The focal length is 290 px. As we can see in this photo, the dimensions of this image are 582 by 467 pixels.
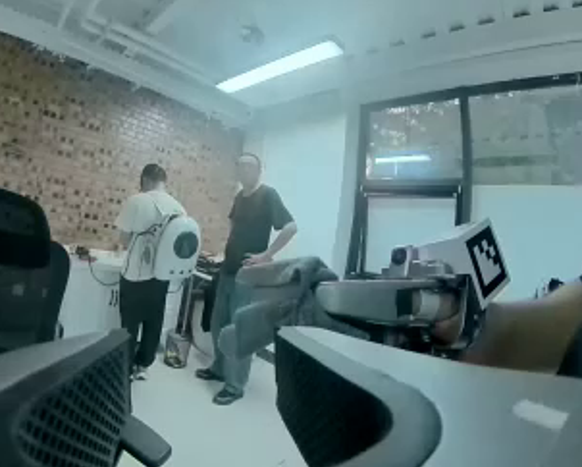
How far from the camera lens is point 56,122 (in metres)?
1.768

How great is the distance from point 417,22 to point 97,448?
276.2 cm

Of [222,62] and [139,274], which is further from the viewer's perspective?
[222,62]

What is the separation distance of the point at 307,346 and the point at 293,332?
0.039 ft

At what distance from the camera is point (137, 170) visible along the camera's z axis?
2.445 m

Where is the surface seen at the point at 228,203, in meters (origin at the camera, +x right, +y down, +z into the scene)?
(-0.735, -0.352, 3.412)

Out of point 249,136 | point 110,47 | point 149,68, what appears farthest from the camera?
point 249,136

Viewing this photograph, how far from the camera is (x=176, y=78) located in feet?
8.373

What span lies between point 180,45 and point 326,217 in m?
2.147

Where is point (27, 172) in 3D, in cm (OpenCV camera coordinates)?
(-203.2, -43.8, 164.2)

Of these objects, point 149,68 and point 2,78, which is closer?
point 2,78

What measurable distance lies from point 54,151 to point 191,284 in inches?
70.62

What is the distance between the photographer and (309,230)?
111.16 inches

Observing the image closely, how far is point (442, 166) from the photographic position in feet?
8.216

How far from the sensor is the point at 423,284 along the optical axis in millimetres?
219

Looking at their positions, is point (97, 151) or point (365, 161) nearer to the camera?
point (97, 151)

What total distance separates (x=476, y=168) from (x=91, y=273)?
3168 mm

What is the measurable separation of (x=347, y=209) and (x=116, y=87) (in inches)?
96.64

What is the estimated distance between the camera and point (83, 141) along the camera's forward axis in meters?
1.984

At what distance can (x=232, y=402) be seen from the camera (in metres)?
1.992

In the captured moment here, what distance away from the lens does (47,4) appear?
4.717 feet

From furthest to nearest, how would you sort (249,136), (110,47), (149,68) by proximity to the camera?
1. (249,136)
2. (149,68)
3. (110,47)

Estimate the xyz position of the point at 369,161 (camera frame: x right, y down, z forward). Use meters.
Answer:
(0.774, -0.683, 2.851)
